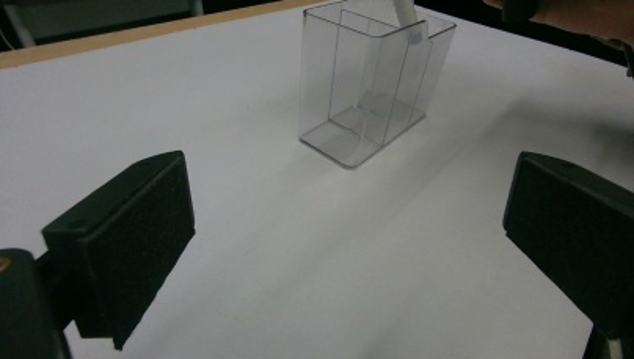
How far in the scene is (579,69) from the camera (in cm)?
45.4

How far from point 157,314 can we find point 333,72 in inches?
6.98

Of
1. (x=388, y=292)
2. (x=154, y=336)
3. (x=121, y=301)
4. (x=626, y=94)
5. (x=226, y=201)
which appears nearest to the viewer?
(x=121, y=301)

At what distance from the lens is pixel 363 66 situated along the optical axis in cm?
21.3

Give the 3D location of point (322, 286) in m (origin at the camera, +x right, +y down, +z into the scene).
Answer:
(0.003, 0.060, 0.191)

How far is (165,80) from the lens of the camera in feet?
1.178

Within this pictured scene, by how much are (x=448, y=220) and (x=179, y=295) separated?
175 mm

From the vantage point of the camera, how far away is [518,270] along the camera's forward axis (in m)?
0.206

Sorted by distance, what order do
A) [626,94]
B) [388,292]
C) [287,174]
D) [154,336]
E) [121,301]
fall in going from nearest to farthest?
1. [121,301]
2. [154,336]
3. [388,292]
4. [287,174]
5. [626,94]

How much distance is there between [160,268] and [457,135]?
0.970 ft

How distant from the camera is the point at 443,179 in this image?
0.874 feet

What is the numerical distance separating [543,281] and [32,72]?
1.587 feet

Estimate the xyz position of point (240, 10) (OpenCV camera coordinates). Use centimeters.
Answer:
(-13.5, -30.2, 60.7)

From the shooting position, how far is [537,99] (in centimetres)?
38.2

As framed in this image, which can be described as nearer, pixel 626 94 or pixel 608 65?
pixel 626 94

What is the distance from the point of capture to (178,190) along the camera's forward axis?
0.281 ft

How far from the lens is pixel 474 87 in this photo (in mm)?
395

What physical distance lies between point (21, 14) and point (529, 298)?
1.855 meters

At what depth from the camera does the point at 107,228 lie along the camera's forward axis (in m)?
0.063

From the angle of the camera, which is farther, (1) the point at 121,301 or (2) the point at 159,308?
(2) the point at 159,308

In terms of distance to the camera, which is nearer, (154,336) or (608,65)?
(154,336)

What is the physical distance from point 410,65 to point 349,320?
18.1cm

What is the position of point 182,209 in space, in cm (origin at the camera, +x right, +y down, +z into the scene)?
(-3.4, 0.8, 8.7)
